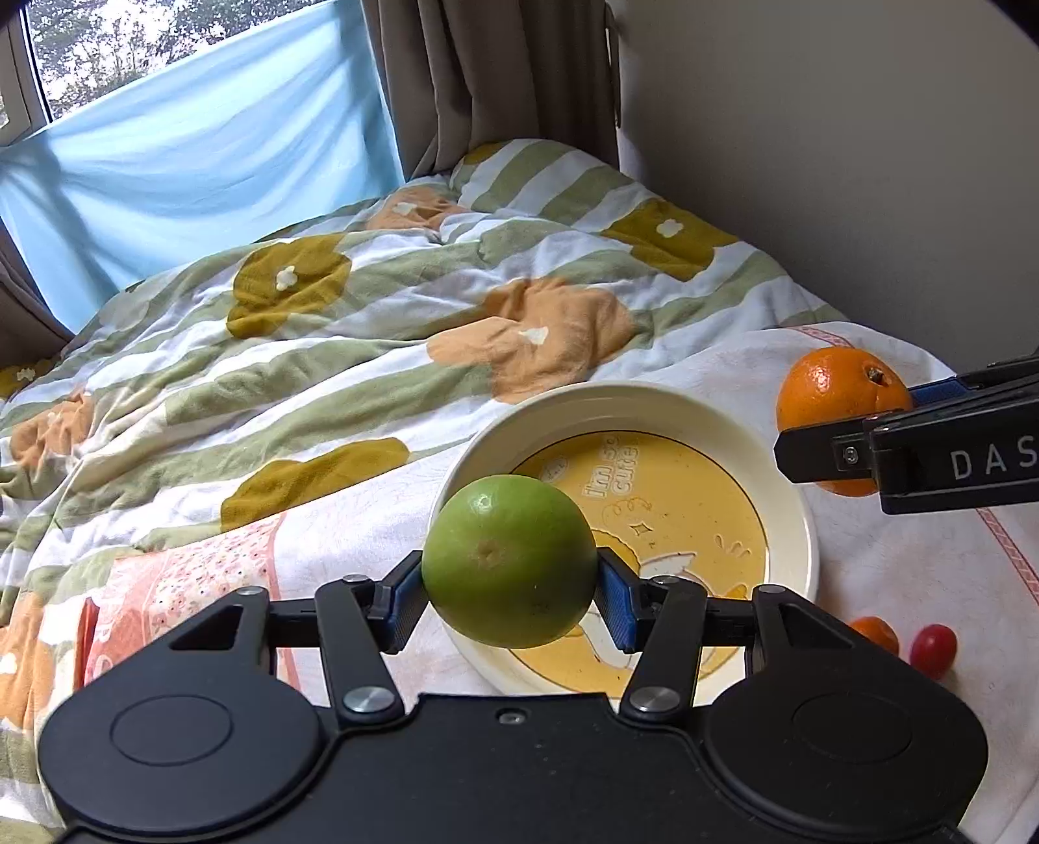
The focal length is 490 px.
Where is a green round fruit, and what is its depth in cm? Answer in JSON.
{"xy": [511, 563], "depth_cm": 11.6}
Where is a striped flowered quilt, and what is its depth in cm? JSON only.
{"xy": [323, 326], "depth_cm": 70.2}
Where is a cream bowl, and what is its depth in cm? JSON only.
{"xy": [797, 520], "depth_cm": 22.2}
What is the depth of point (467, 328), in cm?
66.4
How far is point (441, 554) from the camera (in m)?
0.123
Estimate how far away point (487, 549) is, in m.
0.118
